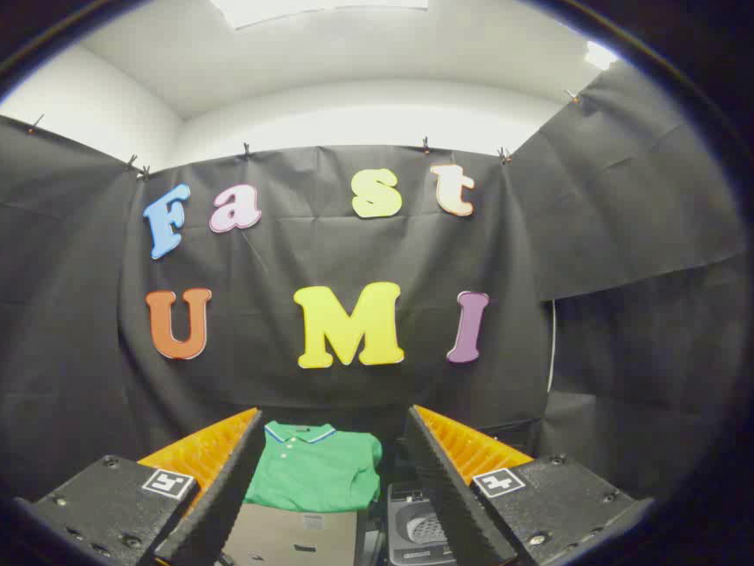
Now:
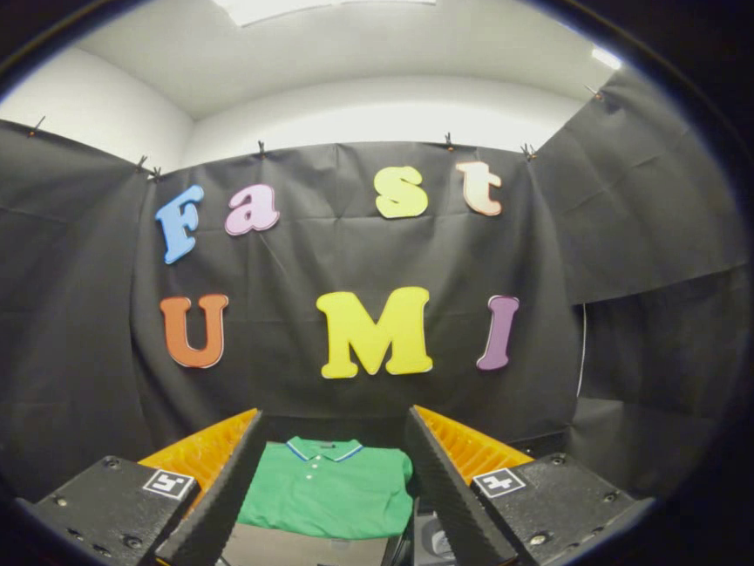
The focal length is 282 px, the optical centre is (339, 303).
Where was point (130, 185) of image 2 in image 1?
[120, 183]
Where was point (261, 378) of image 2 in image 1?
[240, 369]
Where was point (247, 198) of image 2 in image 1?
[232, 197]
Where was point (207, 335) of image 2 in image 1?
[190, 327]
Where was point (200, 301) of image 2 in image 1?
[185, 294]
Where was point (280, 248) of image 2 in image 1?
[261, 245]
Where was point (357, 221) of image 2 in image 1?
[334, 220]
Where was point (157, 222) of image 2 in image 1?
[145, 219]
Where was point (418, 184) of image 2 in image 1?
[393, 186]
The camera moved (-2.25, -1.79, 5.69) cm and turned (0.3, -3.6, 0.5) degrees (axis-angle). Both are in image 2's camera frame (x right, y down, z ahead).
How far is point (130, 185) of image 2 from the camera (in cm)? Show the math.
Same point in image 1: (120, 183)
Lens distortion: too large to triangulate
Depth by eye: about 82.7 cm
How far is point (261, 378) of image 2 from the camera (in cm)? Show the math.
Same point in image 1: (240, 369)
Lens distortion: too large to triangulate
Depth by eye: about 86.8 cm
